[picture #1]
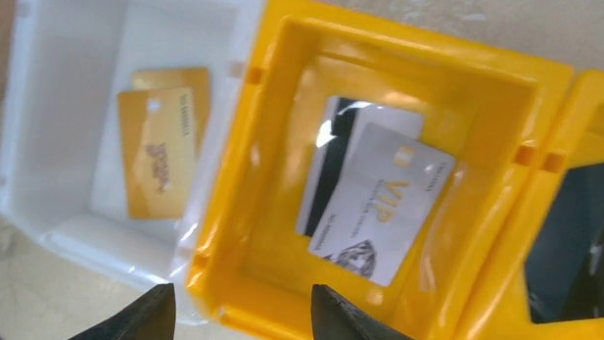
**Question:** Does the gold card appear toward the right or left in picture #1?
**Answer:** Left

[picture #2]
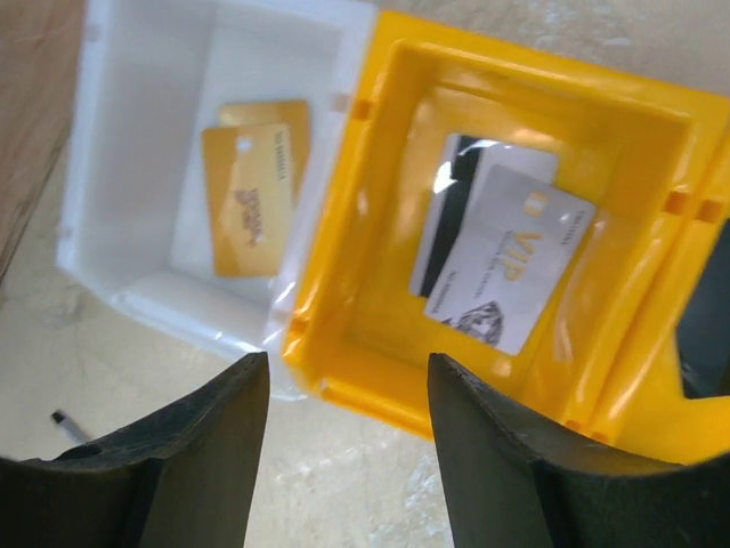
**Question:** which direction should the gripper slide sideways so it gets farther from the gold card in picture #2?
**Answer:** Right

